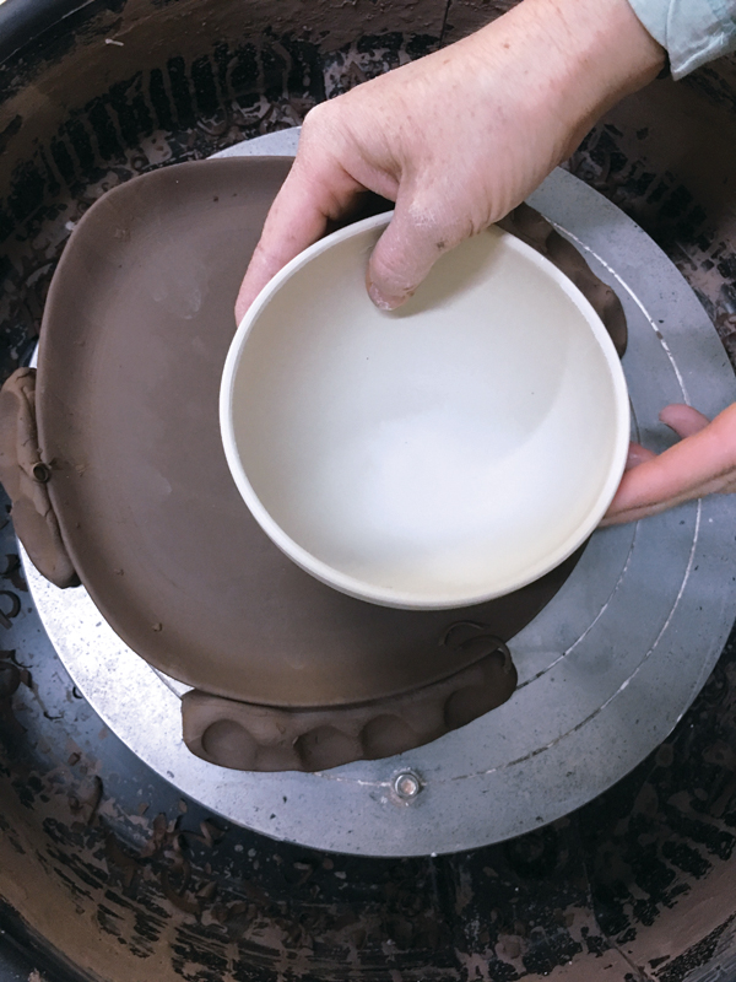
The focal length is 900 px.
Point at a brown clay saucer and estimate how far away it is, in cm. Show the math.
Pixel: (180, 474)
Edge pixels: (85, 216), (320, 706)
Span in pixels = √((320 - 85)² + (706 - 216)²) = 543 px
Real span ≈ 21.0 cm
Distance from the camera = focal length × real span / span in pixels = 900 × 21.0 / 543 = 34.8 cm
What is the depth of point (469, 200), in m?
0.31
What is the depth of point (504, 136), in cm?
30.9
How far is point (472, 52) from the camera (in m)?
0.31
